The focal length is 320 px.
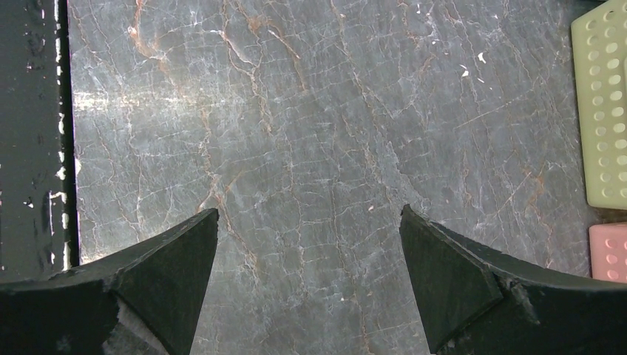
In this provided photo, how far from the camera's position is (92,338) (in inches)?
2.54

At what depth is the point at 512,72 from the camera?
312 mm

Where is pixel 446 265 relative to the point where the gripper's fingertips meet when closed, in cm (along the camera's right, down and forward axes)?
(4.3, 1.0, -5.1)

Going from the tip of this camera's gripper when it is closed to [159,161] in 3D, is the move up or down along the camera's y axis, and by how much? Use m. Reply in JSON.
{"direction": "up", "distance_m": 0.030}

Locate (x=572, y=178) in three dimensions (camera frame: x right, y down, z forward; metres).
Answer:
(0.264, 0.000, 0.321)

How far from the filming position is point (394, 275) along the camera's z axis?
27.6cm

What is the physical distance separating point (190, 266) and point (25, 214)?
7.39 inches

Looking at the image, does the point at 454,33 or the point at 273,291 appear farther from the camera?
the point at 454,33

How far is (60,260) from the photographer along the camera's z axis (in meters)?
0.224

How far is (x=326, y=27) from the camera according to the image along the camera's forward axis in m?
0.274

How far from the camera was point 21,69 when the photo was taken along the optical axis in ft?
0.734

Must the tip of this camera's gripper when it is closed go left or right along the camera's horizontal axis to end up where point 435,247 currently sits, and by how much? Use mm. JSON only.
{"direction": "right", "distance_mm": 43}

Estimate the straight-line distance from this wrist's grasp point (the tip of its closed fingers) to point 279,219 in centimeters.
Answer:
11.2

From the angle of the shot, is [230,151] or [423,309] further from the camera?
[230,151]

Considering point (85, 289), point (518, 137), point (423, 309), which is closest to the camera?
point (85, 289)

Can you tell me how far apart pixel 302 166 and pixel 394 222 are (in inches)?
3.72

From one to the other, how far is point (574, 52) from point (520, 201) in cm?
16.4

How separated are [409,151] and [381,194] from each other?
0.047 metres

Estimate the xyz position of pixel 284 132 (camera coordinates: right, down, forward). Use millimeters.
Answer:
(-23, -38, 262)

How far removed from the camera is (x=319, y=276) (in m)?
0.262

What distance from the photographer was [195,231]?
0.119m

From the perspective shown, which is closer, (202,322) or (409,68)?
(202,322)

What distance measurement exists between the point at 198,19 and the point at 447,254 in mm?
252

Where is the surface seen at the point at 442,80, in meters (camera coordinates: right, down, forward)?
(0.121, -0.090, 0.295)

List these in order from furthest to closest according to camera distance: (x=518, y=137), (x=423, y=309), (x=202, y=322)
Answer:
1. (x=518, y=137)
2. (x=202, y=322)
3. (x=423, y=309)

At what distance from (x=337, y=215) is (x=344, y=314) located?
0.083 metres

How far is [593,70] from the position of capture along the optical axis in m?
0.305
